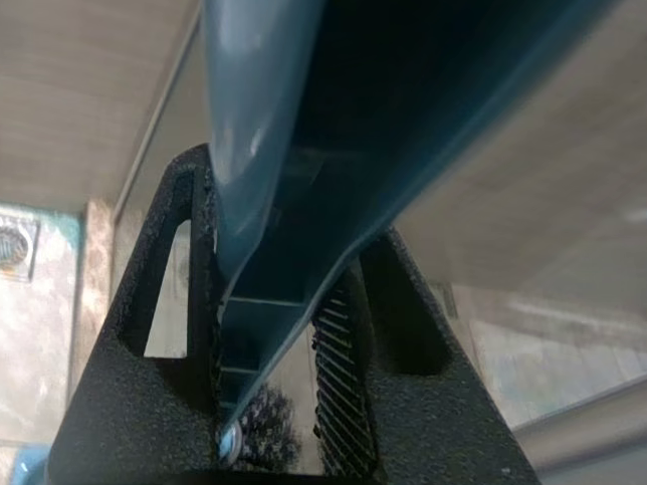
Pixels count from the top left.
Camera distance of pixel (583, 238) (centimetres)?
113.7 cm
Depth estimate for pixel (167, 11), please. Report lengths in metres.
0.672 m
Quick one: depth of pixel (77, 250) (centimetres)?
95.7 cm
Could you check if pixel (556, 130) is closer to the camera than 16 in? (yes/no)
no
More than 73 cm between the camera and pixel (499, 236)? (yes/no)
yes
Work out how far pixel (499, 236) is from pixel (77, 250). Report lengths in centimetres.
67.8 cm
